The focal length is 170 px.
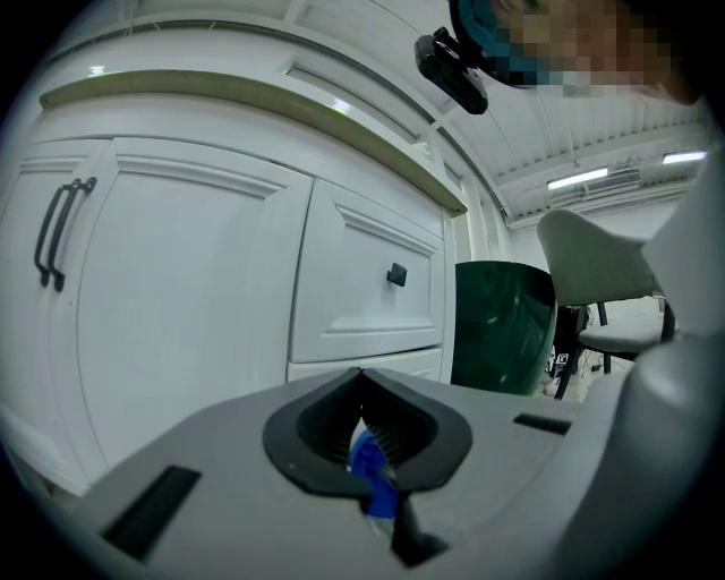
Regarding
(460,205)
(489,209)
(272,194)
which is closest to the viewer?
(272,194)

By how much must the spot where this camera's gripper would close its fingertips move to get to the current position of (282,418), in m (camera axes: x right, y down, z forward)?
(-0.038, -0.003, -0.056)

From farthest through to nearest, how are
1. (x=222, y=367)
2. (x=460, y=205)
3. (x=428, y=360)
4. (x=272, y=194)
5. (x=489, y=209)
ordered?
(x=489, y=209), (x=460, y=205), (x=428, y=360), (x=272, y=194), (x=222, y=367)

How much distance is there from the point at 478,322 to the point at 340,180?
27.95 inches

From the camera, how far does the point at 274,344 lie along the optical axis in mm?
159

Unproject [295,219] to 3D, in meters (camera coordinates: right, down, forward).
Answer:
(-0.073, -0.080, 0.179)

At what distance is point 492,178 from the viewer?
2.232 m

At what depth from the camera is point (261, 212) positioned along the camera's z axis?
6.30 inches

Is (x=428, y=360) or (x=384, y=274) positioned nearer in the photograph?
(x=384, y=274)

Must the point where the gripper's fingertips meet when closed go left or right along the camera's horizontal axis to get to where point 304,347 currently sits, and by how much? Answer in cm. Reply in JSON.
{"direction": "left", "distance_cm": 6.8}

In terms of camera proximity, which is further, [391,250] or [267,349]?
[391,250]

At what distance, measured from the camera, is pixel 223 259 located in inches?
5.48

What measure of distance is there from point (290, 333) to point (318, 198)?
0.164 metres

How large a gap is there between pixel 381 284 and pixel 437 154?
2.223m

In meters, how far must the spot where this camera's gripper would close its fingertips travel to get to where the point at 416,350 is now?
0.207

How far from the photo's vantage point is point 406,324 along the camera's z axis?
270 mm

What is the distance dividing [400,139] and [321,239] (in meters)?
0.245

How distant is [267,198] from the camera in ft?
0.536

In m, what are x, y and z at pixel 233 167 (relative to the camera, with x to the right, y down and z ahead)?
(-0.139, -0.136, 0.139)

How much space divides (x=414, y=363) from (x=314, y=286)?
21.2 centimetres

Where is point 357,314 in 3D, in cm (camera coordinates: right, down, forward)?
(-0.3, 3.2, 22.2)

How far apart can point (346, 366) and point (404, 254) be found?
201 mm

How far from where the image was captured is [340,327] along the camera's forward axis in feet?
0.662

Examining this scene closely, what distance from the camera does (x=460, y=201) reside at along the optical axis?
0.350 metres

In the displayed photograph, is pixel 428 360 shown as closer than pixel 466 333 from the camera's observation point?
Yes

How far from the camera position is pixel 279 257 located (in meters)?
0.168

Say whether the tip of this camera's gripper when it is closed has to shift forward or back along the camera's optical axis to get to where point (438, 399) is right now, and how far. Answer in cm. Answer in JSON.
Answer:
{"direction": "back", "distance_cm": 4.3}
